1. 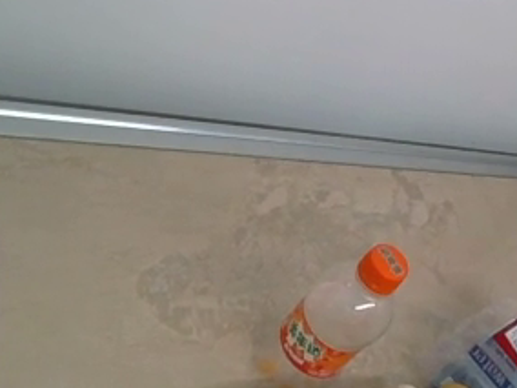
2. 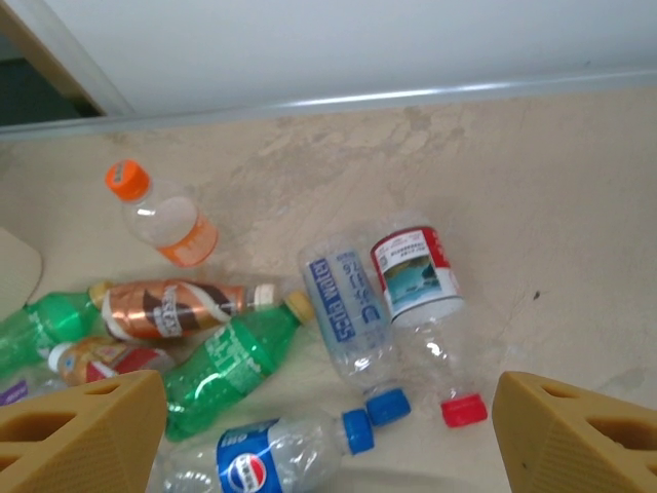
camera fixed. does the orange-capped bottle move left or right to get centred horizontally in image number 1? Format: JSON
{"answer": "left"}

